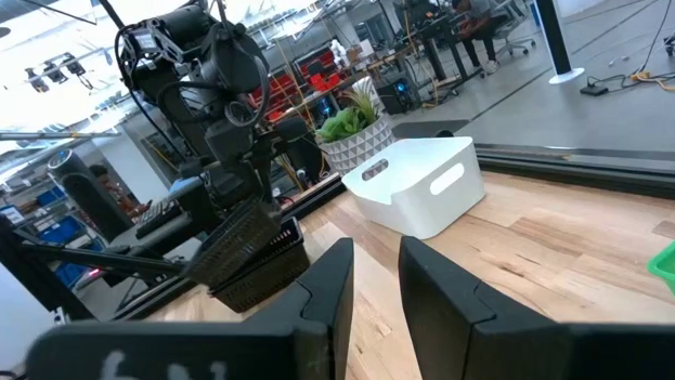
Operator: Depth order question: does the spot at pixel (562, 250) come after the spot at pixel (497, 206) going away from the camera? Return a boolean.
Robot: false
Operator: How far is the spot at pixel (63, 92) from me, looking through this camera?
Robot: 159.2 in.
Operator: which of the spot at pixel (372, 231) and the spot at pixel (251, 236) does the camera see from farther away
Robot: Probably the spot at pixel (372, 231).
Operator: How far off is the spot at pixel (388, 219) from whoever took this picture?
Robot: That's 20.3 in.
